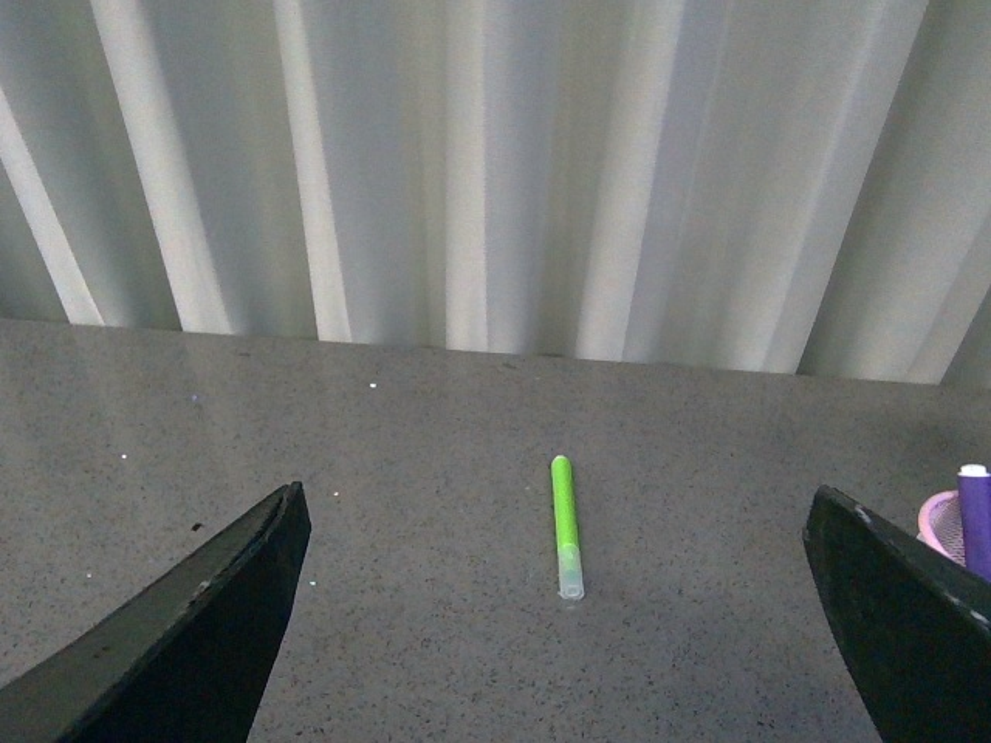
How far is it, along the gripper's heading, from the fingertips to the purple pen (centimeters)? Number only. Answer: 20
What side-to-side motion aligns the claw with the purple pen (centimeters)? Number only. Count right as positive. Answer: +27
